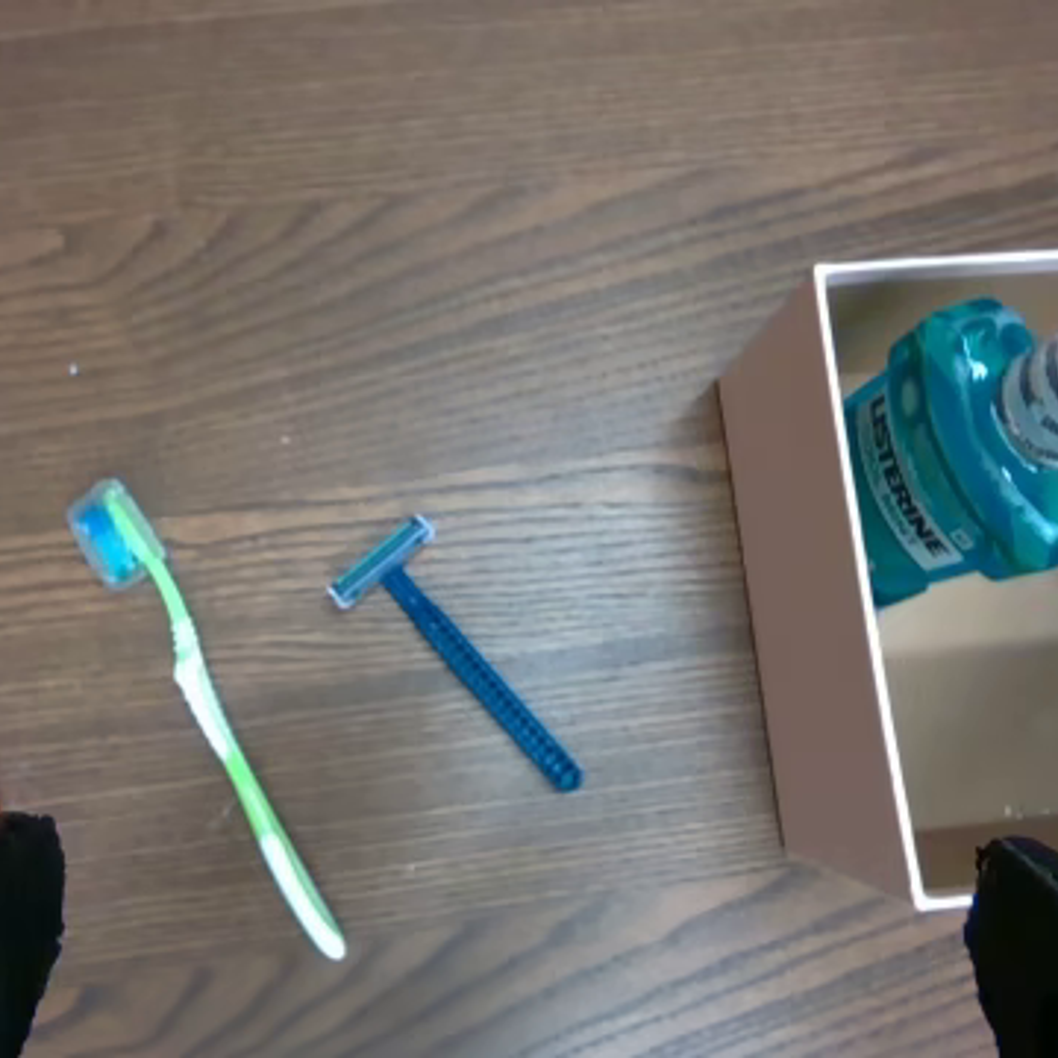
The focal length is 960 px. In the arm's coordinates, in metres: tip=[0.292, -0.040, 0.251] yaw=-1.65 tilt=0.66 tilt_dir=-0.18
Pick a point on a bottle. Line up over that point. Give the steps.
Bottle: pixel (994, 415)
Going straight down, the gripper lands at: (450, 763)
Offset right in the image ≈ 0.132 m
Offset up in the image ≈ 0.093 m
Image right, in the arm's axes = (cos(yaw), sin(yaw)) = (cos(-1.65), sin(-1.65)) = (-0.079, -0.997)
Image up, in the arm's axes = (-sin(yaw), cos(yaw)) = (0.997, -0.079)
Move = offset right × image right + offset up × image up = 0.132 × (-0.079, -0.997) + 0.093 × (0.997, -0.079) = (0.082, -0.139) m
Target = tip + move = (0.292, -0.040) + (0.082, -0.139) = (0.374, -0.179) m
Distance to move = √(0.082² + (-0.139)²) = 0.161 m
Lined up before the move (within 0.02 m)? 0.161 ≥ 0.02, so no
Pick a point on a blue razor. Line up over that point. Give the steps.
Blue razor: pixel (380, 568)
Going straight down, the gripper lands at: (450, 763)
Offset right in the image ≈ -0.028 m
Offset up in the image ≈ 0.069 m
Image right, in the arm's axes = (cos(yaw), sin(yaw)) = (cos(-1.65), sin(-1.65)) = (-0.079, -0.997)
Image up, in the arm's axes = (-sin(yaw), cos(yaw)) = (0.997, -0.079)
Move = offset right × image right + offset up × image up = -0.028 × (-0.079, -0.997) + 0.069 × (0.997, -0.079) = (0.071, 0.022) m
Target = tip + move = (0.292, -0.040) + (0.071, 0.022) = (0.363, -0.018) m
Distance to move = √(0.071² + 0.022²) = 0.074 m
Lined up before the move (within 0.02 m)? 0.074 ≥ 0.02, so no
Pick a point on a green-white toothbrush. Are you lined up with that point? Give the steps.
Green-white toothbrush: pixel (113, 530)
Going straight down, the gripper lands at: (450, 763)
Offset right in the image ≈ -0.126 m
Offset up in the image ≈ 0.081 m
Image right, in the arm's axes = (cos(yaw), sin(yaw)) = (cos(-1.65), sin(-1.65)) = (-0.079, -0.997)
Image up, in the arm's axes = (-sin(yaw), cos(yaw)) = (0.997, -0.079)
Move = offset right × image right + offset up × image up = -0.126 × (-0.079, -0.997) + 0.081 × (0.997, -0.079) = (0.091, 0.119) m
Target = tip + move = (0.292, -0.040) + (0.091, 0.119) = (0.383, 0.079) m
Distance to move = √(0.091² + 0.119²) = 0.150 m
Lined up (within 0.02 m)? 0.150 ≥ 0.02, so no
